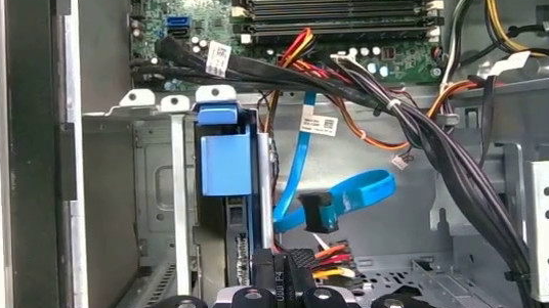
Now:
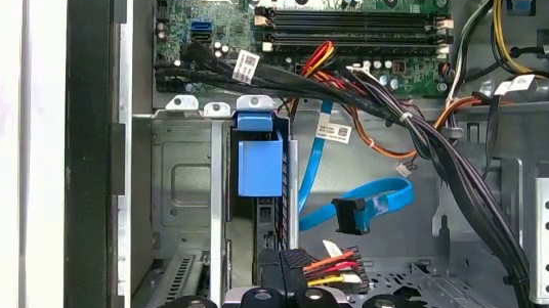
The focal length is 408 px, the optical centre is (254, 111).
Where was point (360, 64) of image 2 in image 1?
[345, 52]
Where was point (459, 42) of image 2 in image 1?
[451, 23]
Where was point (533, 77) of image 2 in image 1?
[528, 54]
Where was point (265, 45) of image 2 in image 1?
[244, 37]
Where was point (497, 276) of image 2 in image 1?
[501, 272]
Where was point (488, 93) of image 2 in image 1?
[485, 76]
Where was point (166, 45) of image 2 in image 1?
[143, 43]
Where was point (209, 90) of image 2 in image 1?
[189, 88]
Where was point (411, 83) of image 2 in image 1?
[402, 70]
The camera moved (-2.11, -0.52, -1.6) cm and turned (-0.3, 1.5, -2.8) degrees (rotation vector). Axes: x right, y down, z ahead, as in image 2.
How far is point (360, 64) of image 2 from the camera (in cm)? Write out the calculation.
In image 1: (345, 52)
Lens distortion: small
Without the rotation = (345, 52) rotated by (0.3, -1.5, 2.8) degrees = (337, 54)
Shift in x = 337 - 360 = -23 px
Pixels from centre = 337 - 254 = 83 px
Depth = (focal length * move right - pixels from centre * move ahead) / shift = (408 * (-2.11) - 83 * (-1.6)) / (-23) = (-860.88 - (-132.8)) / (-23) = -728.08 / (-23) = 31.7 cm
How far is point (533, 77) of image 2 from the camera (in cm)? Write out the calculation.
In image 1: (528, 54)
Lens distortion: small
Without the rotation = (528, 54) rotated by (0.3, -1.5, 2.8) degrees = (515, 66)
Shift in x = 515 - 533 = -18 px
Pixels from centre = 515 - 254 = 261 px
Depth = (focal length * move right - pixels from centre * move ahead) / shift = (408 * (-2.11) - 261 * (-1.6)) / (-18) = (-860.88 - (-417.6)) / (-18) = -443.28 / (-18) = 24.6 cm
